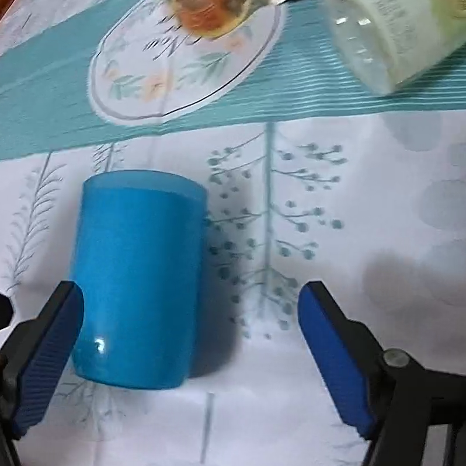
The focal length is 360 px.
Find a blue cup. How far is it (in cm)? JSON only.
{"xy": [142, 222], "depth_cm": 15.8}
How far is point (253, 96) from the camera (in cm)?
23.0
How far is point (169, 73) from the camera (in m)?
0.280
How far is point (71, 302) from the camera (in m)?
0.108
